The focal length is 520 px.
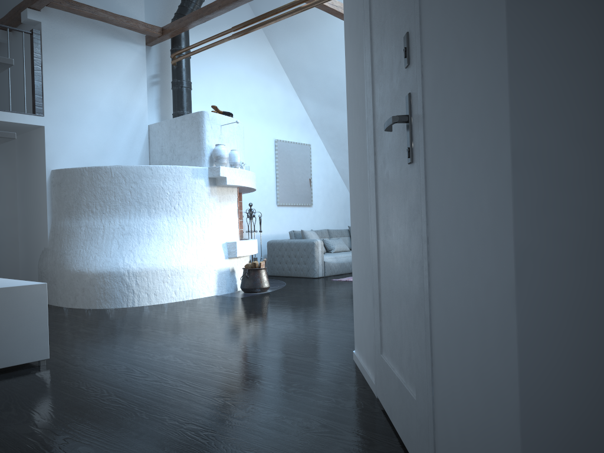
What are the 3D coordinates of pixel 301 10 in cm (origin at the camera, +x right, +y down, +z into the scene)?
(-1, -234, 567)

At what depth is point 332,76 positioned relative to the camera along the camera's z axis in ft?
30.2

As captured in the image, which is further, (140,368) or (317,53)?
(317,53)

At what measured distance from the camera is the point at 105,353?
11.5ft

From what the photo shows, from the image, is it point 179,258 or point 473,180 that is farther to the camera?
point 179,258

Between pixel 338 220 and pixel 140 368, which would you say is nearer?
pixel 140 368

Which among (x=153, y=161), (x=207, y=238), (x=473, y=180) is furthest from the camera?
(x=153, y=161)

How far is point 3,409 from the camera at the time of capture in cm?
243

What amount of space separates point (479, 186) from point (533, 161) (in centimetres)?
18

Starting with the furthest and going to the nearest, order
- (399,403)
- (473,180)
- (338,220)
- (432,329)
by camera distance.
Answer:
(338,220) > (399,403) > (432,329) > (473,180)

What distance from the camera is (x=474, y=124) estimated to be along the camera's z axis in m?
1.10

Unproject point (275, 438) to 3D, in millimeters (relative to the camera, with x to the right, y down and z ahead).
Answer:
(-102, 805, 1987)

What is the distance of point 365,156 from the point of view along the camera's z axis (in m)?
2.55

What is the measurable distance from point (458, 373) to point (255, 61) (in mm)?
8591

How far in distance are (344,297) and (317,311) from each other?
3.23 feet

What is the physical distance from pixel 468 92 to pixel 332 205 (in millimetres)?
9528

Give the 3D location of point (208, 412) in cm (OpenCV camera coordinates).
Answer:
(-41, 82, 229)

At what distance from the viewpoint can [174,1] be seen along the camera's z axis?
25.9 feet

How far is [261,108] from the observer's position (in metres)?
9.21

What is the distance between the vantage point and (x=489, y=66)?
3.31ft

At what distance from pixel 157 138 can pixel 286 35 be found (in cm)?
335

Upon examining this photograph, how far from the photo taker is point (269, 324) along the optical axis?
14.4ft

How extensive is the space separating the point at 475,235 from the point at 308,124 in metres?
9.27
